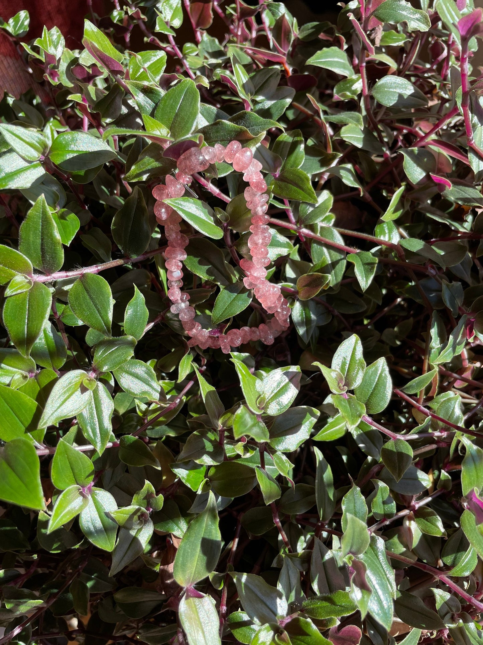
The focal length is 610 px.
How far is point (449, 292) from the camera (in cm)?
26.3
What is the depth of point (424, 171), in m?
0.278
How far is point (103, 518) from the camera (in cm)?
21.6
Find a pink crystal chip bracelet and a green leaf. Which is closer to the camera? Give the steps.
Pink crystal chip bracelet: at (255, 246), depth ≈ 23.0 cm
Green leaf: at (199, 547), depth ≈ 20.7 cm
Comparison: 20.7 < 23.0
Closer to the camera: green leaf
